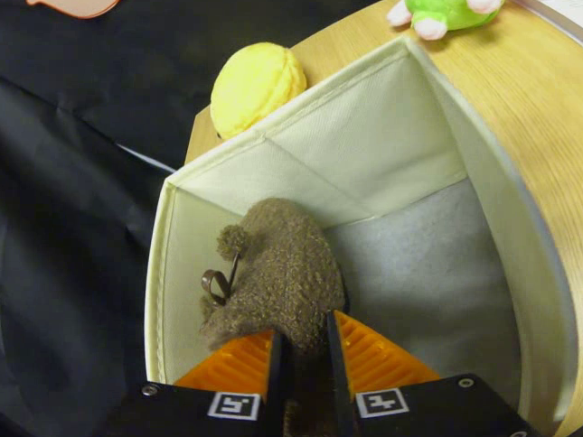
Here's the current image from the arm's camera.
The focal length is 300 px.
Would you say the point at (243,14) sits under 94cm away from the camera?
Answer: yep
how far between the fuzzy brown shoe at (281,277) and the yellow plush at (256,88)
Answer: 29.1cm
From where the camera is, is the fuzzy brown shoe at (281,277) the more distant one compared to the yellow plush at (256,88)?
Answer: nope
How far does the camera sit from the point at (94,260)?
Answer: 65.4cm
